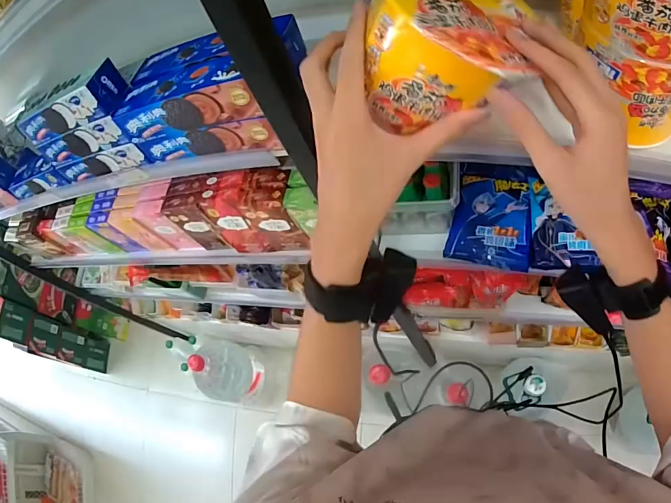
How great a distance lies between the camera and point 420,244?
2.227 ft

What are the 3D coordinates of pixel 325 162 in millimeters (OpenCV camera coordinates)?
(-9, -65, 308)

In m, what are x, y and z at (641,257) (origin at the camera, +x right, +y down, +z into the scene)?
(0.228, -0.003, 0.257)

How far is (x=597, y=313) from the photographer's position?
0.32 m

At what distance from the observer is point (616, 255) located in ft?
0.86

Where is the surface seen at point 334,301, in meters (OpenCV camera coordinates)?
(-0.001, 0.040, 0.341)

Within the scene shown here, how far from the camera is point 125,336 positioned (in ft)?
7.15

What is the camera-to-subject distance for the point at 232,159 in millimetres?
476

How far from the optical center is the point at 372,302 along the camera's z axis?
0.35m

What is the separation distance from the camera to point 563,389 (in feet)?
3.65

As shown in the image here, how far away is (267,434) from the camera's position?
40.5 centimetres

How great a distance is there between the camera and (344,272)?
0.33 m
